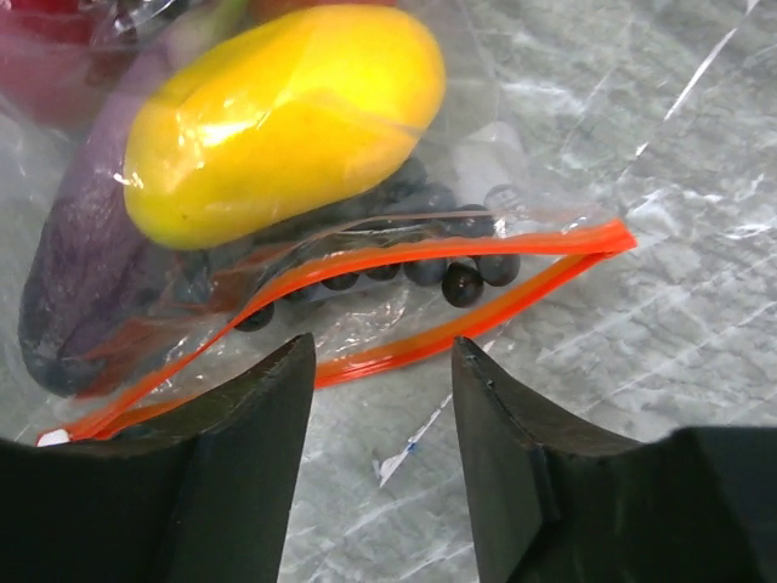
Prompt: Which side of the red-orange zip strip at (586, 248), left or right as the camera sees it, would you poke so that it slides closer to the purple eggplant at (98, 273)?
A. right
B. left
Response: A. right

Prompt: If the image is given a quarter turn clockwise, would the purple eggplant at (98, 273) end up below or above the red-orange zip strip at (586, 248)?
A. above
B. below
Response: A. above

